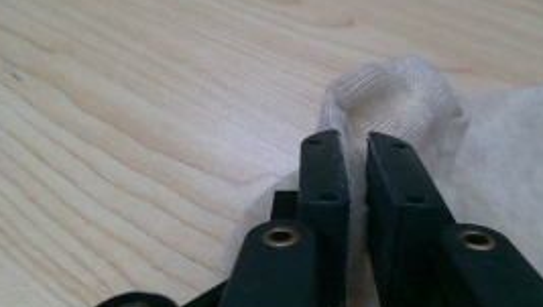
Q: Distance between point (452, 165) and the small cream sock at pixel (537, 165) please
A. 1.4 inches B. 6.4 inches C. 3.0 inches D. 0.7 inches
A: A.
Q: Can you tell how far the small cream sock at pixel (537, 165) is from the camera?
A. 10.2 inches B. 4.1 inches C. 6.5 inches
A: C.
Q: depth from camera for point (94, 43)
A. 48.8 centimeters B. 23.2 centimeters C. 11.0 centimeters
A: B.
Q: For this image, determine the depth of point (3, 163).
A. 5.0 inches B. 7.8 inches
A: B.
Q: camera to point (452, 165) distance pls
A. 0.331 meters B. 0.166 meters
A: B.
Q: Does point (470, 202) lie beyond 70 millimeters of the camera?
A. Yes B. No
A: A.
